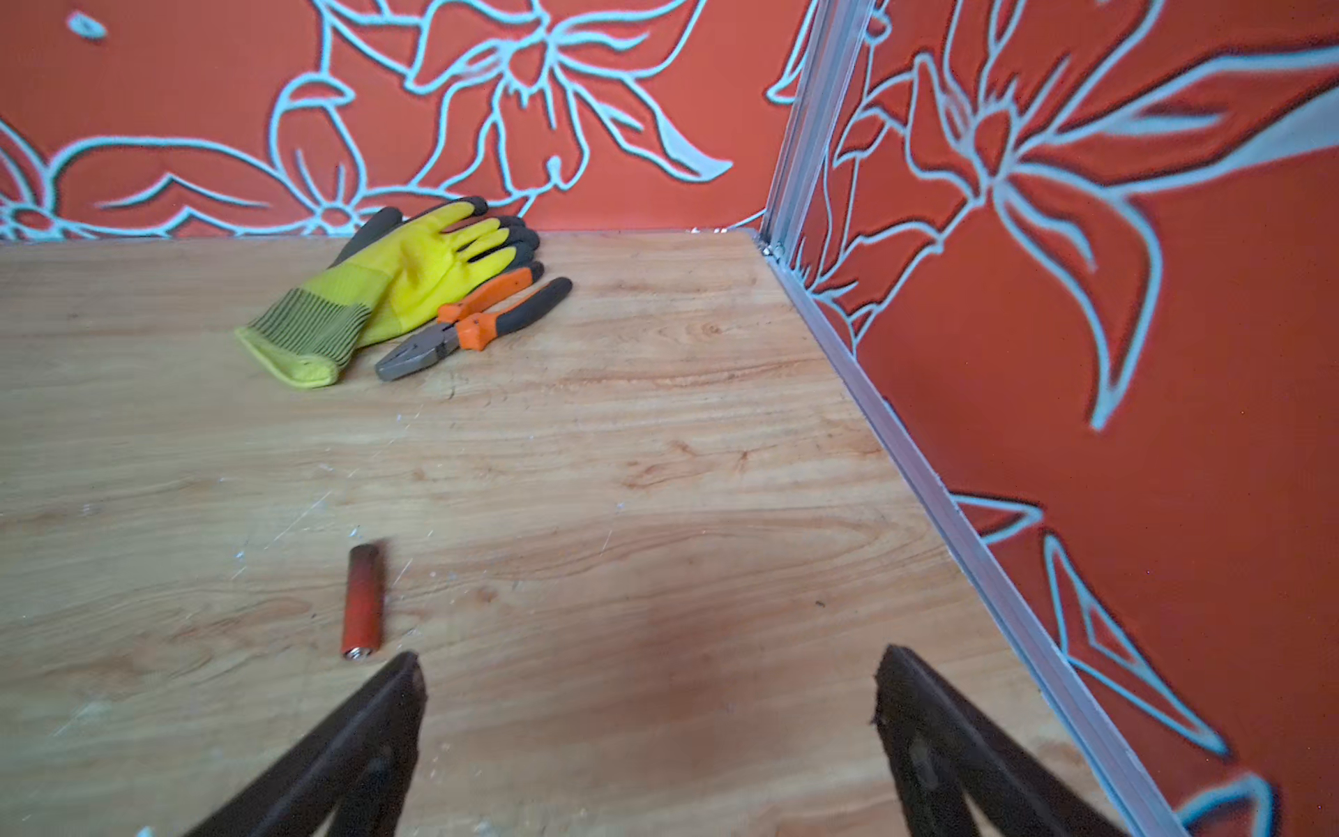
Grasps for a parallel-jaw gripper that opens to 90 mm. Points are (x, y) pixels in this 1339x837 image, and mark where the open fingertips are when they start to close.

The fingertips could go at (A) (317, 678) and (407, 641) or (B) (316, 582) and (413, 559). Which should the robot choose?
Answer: B

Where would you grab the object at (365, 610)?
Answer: [[321, 615], [405, 590]]

